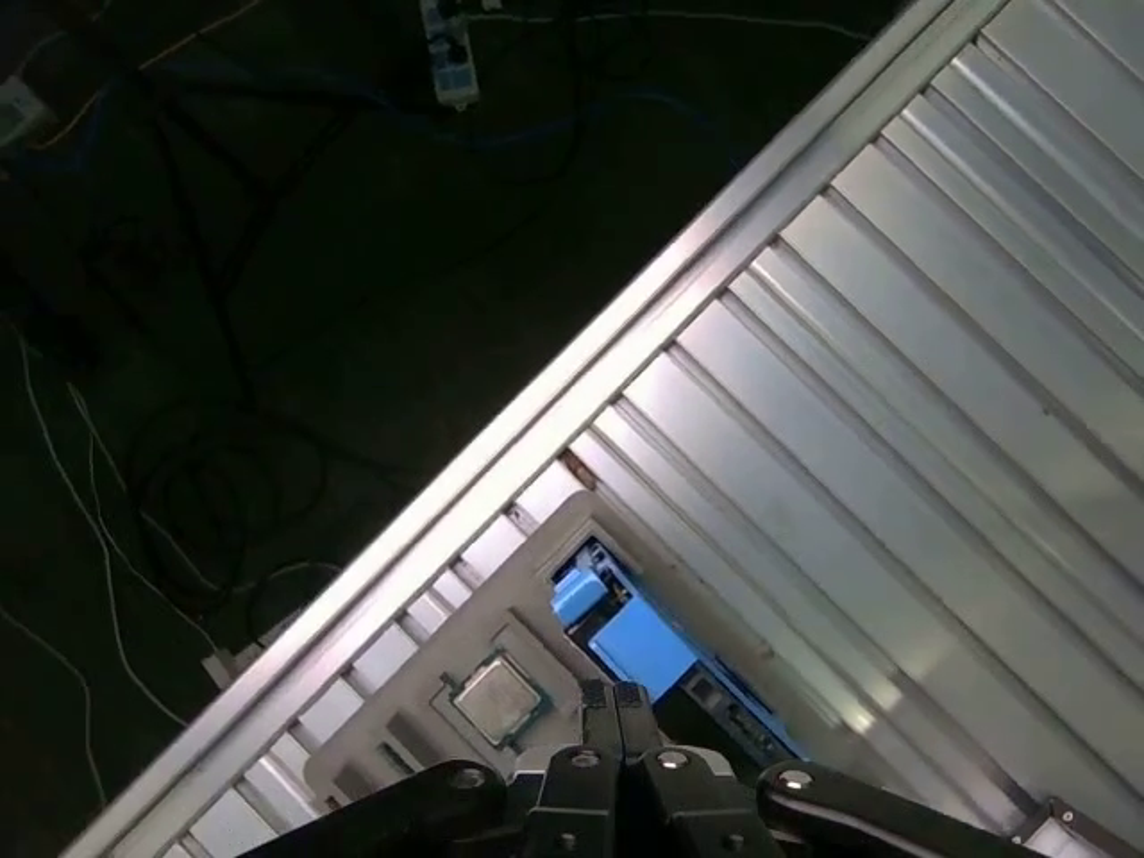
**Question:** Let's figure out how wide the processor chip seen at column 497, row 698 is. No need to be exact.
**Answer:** That'd be about 0.04 m.

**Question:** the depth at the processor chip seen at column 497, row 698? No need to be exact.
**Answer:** Around 0.34 m.

